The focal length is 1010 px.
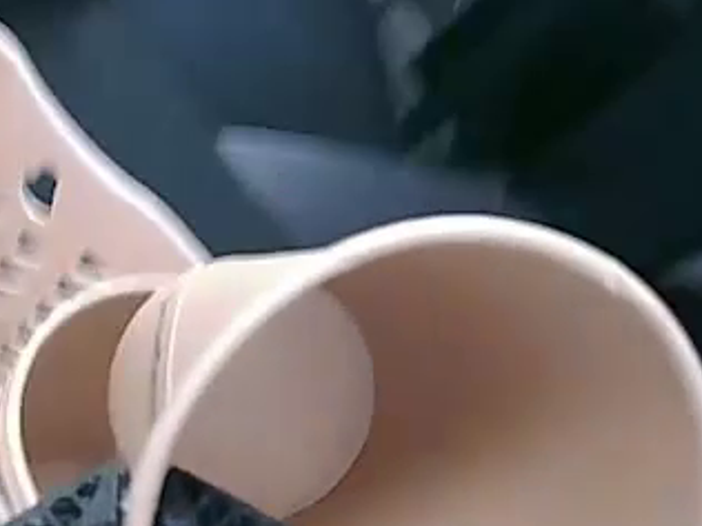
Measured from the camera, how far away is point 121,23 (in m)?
0.45

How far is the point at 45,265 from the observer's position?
0.27m

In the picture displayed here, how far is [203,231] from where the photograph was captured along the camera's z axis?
423 millimetres

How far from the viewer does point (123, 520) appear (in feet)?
0.38

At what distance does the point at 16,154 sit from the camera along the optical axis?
0.838 ft

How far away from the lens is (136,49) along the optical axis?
44.4 cm

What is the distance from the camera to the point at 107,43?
1.429 ft

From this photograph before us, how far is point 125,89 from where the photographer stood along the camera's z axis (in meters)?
0.43

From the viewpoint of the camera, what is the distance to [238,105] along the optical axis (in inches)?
29.46
